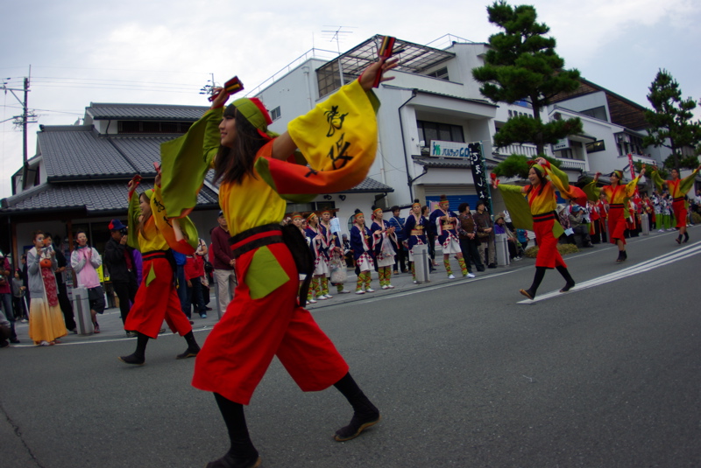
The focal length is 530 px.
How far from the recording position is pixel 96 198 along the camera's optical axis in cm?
1633

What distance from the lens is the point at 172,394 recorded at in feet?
14.0

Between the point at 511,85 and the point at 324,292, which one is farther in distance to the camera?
the point at 511,85

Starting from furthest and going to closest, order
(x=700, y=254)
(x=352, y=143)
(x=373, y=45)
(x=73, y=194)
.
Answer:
(x=373, y=45)
(x=73, y=194)
(x=700, y=254)
(x=352, y=143)

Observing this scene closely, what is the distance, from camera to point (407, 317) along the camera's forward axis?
274 inches

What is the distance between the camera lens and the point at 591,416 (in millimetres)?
2924

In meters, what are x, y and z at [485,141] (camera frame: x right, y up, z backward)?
(6.98, 4.82, -27.42)

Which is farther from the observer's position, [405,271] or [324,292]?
[405,271]

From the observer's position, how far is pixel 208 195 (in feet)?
62.0

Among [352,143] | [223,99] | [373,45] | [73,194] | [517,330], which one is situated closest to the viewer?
[352,143]

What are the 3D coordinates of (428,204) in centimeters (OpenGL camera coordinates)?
(356, 135, -2395)

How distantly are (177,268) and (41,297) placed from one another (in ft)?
7.36

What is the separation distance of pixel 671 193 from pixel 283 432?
1515 centimetres

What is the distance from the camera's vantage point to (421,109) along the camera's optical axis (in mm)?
24094

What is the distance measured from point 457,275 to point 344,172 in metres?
11.1

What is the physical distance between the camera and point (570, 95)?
47344mm

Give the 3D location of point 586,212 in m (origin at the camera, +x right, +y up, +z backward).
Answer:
(8.66, 0.80, -19.38)

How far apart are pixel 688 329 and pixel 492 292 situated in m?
3.91

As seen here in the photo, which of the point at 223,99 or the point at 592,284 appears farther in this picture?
the point at 592,284

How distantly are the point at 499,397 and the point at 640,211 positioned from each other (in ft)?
80.0

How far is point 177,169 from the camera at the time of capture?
3143mm

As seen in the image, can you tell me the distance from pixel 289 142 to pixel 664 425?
7.94 feet

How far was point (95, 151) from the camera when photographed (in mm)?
20656
